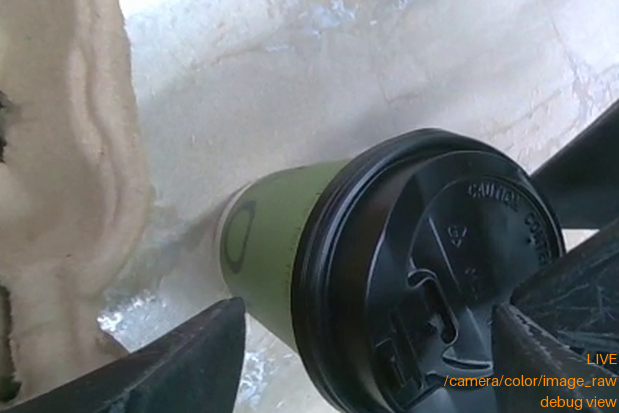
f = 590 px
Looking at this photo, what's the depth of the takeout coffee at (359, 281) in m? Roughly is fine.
Approximately 0.14 m
